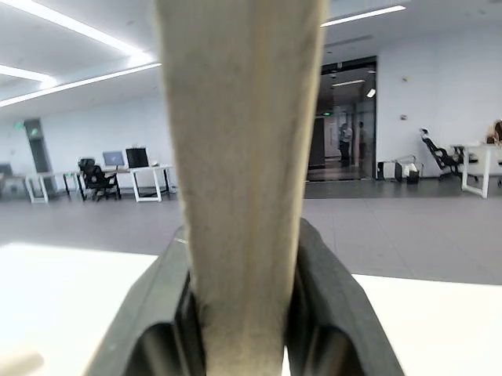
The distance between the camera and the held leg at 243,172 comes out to 0.052m.
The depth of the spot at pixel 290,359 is 0.063m.
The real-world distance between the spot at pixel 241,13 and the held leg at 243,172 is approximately 0.030m.
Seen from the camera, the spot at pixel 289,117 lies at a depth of 0.051m.
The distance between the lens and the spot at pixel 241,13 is 0.045m.
